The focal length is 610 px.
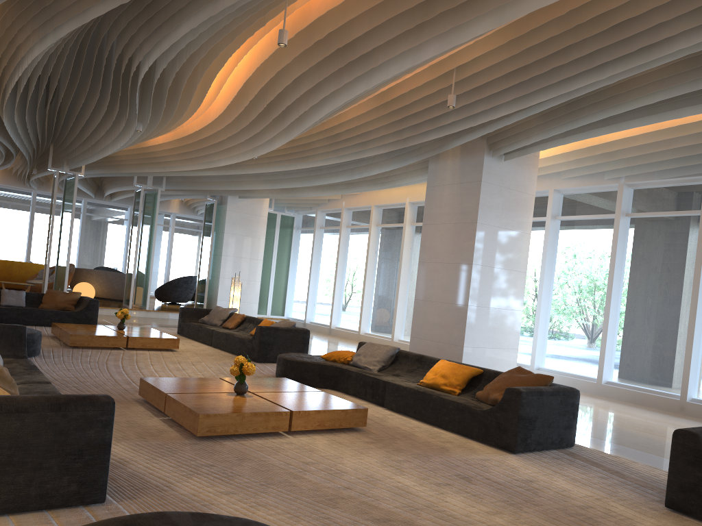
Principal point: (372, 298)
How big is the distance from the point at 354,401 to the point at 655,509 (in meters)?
3.59

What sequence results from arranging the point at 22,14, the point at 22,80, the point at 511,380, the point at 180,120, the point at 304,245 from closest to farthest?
1. the point at 511,380
2. the point at 22,14
3. the point at 22,80
4. the point at 180,120
5. the point at 304,245

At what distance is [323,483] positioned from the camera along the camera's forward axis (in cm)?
398

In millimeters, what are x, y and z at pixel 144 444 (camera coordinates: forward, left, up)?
(4432, 1660, -1071)

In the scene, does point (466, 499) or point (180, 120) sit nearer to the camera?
point (466, 499)

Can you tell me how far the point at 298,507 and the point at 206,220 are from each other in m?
15.1

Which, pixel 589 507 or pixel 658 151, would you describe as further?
pixel 658 151

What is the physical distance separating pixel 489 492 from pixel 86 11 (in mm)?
5470

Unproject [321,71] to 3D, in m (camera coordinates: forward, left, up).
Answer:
(7.03, 0.59, 2.62)

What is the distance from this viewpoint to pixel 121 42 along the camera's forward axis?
275 inches

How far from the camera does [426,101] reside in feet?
25.9

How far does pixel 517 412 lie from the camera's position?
529 cm

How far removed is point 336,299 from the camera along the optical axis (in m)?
16.6

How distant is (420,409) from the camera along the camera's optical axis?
628 cm

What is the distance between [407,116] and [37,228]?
17179mm

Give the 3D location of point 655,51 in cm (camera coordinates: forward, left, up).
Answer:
(511, -238, 207)

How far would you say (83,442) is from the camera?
123 inches

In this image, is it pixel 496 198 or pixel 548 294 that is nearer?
pixel 496 198

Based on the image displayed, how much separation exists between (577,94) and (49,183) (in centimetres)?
1944

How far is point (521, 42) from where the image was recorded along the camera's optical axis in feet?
19.8

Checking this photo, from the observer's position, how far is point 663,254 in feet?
31.2

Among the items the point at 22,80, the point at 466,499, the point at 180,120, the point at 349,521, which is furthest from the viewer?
the point at 180,120

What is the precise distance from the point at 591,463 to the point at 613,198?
6263 mm
